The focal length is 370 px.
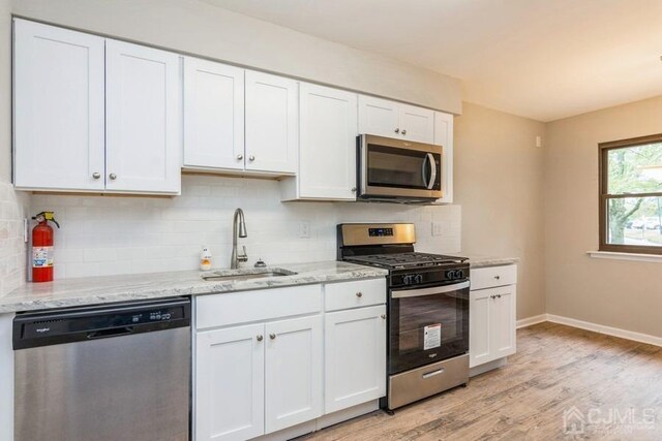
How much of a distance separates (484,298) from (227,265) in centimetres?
197

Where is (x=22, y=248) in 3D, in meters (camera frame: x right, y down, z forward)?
(-1.52, 0.14, 1.82)

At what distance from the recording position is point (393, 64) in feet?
9.16

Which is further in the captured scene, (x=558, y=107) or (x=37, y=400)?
(x=558, y=107)

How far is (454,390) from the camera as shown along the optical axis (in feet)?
8.81

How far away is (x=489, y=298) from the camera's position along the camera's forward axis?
115 inches

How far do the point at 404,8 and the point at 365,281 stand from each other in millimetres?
1619

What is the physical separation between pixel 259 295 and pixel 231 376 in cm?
42

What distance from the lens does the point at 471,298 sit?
281cm

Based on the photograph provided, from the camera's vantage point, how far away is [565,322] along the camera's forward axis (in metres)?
4.34

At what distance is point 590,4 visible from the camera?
6.77 ft

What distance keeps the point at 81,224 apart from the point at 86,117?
614 mm

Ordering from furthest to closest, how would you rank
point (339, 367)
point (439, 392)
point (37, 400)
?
point (439, 392) > point (339, 367) > point (37, 400)

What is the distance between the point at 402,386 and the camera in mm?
2379

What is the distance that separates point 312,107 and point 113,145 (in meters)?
1.20

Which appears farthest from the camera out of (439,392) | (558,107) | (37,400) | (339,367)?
(558,107)

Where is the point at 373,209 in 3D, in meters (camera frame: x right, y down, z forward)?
(0.36, -0.10, 3.10)

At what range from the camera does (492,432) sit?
216cm

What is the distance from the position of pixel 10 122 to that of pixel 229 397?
1.64 meters

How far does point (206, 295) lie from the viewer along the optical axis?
70.0 inches

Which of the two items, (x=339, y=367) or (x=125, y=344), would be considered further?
(x=339, y=367)

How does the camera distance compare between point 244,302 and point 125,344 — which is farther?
point 244,302

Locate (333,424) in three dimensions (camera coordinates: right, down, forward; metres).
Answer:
(0.02, 1.24, 2.24)
